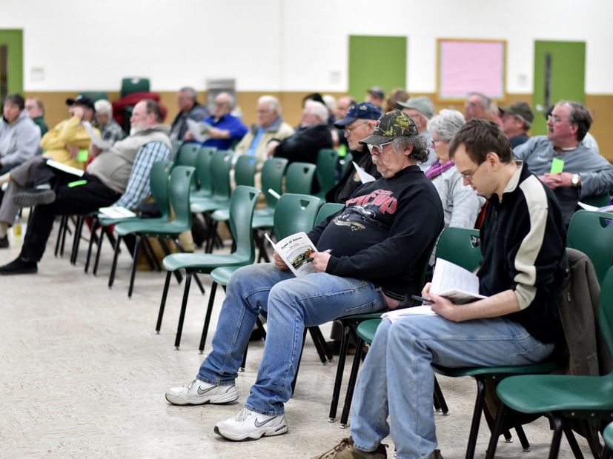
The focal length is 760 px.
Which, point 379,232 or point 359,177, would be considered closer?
point 379,232

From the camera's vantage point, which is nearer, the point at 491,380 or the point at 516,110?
the point at 491,380

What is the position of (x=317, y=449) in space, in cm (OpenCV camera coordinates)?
(4, 77, 262)

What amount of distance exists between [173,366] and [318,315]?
1.07m

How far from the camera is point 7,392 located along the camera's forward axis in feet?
10.4

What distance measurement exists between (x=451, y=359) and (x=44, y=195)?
3.98 metres

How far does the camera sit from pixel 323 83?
12.8m

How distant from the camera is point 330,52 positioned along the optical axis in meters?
12.8

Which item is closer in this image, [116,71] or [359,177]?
[359,177]

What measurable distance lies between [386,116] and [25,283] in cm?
341

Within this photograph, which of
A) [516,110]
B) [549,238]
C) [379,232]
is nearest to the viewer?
[549,238]

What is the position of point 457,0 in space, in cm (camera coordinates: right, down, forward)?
(265, -403, 1335)

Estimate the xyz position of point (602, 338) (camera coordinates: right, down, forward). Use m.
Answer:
(0.87, 0.32, 2.25)

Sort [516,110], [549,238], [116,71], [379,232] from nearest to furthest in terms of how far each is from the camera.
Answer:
[549,238]
[379,232]
[516,110]
[116,71]

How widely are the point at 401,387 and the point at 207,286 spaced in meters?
3.18

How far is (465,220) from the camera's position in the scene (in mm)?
3308

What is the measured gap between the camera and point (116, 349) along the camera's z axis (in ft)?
12.5

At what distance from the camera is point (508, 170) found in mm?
2294

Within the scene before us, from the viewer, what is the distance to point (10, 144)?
7.57m

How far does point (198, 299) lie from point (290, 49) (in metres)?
8.53

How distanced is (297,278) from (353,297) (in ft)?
0.73

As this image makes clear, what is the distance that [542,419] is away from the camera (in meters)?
2.95

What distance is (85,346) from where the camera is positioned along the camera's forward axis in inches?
152
